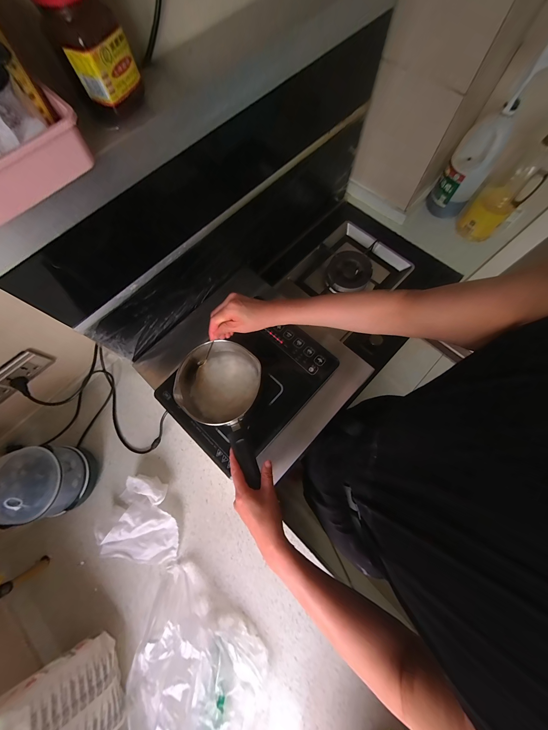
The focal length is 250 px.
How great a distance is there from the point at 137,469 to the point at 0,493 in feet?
0.813

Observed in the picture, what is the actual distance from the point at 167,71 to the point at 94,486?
0.874 metres

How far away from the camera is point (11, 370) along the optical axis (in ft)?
1.816

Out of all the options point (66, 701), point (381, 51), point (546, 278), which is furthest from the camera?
point (381, 51)

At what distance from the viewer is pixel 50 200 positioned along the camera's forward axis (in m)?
0.328

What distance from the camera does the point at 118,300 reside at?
502 mm

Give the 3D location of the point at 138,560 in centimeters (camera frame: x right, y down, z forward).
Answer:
(-32.6, 47.2, 60.8)

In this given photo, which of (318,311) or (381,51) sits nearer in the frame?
(318,311)

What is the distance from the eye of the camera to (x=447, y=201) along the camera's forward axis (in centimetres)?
85.9

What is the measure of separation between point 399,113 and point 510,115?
29.1 centimetres

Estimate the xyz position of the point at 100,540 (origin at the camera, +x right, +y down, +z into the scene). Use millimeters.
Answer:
(-390, 394, 567)

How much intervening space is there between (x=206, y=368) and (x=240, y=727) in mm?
735

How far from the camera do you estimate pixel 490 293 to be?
25.9 centimetres

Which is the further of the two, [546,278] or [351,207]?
[351,207]

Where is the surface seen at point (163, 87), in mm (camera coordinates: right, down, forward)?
(-180, -452, 410)

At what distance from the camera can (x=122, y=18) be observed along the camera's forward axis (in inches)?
13.74

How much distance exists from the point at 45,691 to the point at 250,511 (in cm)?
50.8

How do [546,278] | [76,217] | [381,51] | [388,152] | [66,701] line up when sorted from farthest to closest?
[388,152] > [381,51] > [66,701] > [76,217] > [546,278]

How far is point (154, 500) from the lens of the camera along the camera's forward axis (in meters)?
0.604

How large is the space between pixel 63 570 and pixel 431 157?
1.655 metres

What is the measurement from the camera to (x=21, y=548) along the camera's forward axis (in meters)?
0.619

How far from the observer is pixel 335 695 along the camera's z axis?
0.527m
